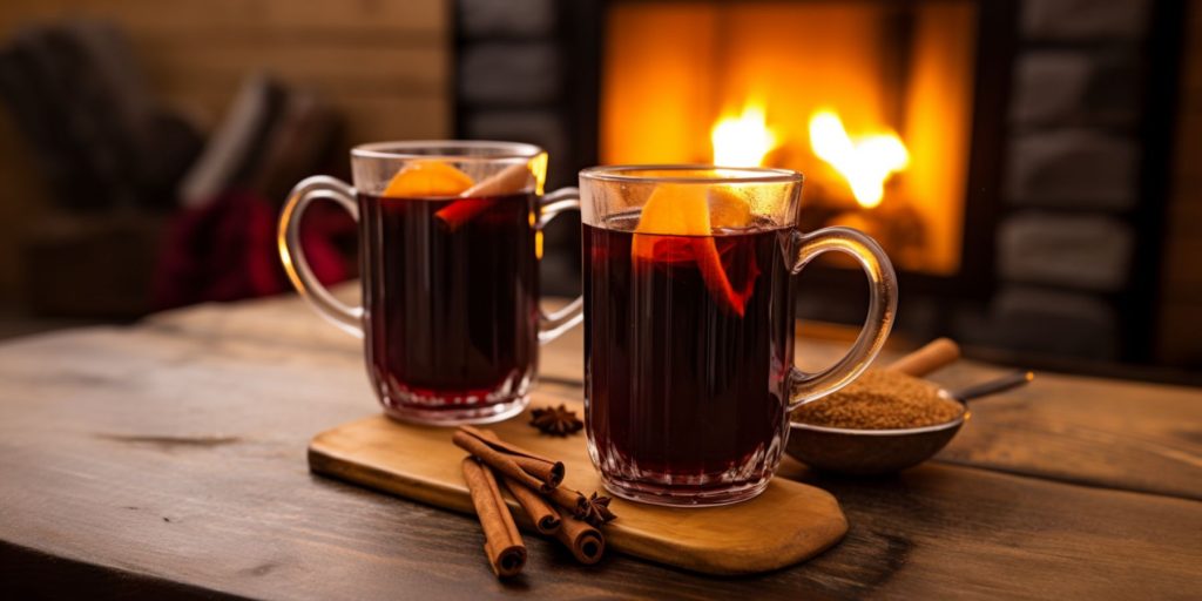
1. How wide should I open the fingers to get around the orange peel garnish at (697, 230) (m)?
0.045 m.
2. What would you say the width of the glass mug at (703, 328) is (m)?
0.111 m.
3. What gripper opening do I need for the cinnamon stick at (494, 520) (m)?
0.012 m.
